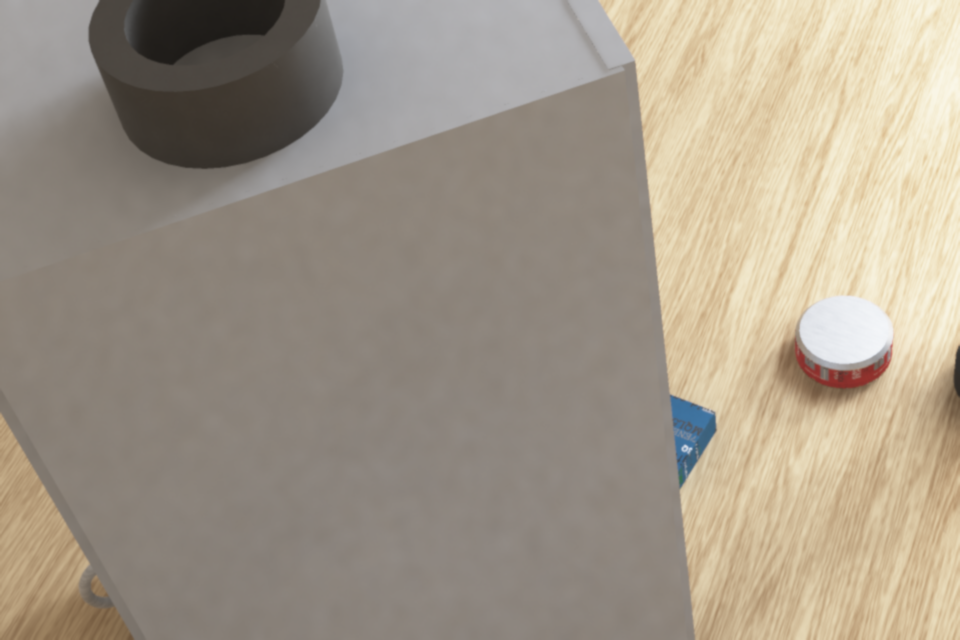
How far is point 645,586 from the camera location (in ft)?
3.697

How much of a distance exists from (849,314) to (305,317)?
80.2 centimetres

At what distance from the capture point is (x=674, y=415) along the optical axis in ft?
4.918

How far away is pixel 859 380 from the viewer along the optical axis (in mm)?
1514

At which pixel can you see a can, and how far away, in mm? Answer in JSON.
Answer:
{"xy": [844, 342], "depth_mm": 1516}

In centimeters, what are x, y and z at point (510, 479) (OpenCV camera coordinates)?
(1.8, 9.2, 99.6)

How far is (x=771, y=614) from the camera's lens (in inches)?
54.89

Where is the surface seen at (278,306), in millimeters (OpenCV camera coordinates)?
(-97, -7, 836)

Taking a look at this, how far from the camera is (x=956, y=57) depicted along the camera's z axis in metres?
1.775

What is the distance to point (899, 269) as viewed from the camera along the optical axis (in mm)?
1606

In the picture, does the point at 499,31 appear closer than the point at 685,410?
Yes

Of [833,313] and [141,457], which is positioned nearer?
[141,457]

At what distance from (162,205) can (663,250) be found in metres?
0.935

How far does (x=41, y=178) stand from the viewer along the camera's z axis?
2.656 ft

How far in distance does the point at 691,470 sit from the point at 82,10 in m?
0.774

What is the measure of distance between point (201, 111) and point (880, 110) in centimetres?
111.3

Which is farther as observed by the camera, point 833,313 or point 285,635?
point 833,313

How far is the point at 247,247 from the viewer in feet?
2.632
